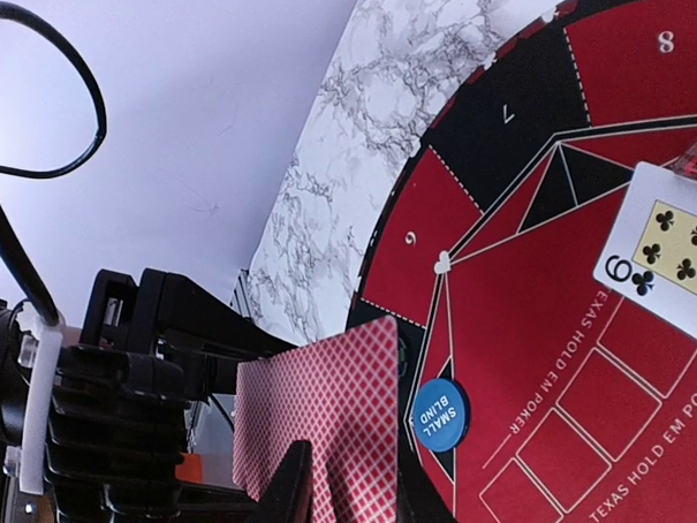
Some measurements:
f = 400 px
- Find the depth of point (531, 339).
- 19.6 cm
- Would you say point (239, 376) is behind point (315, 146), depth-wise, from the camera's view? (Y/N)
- N
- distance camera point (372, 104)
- 40.2 cm
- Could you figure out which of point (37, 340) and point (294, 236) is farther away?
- point (294, 236)
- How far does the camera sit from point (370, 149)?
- 38.9 cm
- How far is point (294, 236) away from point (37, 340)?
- 45.0 cm
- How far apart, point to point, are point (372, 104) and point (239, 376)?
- 32.5 cm
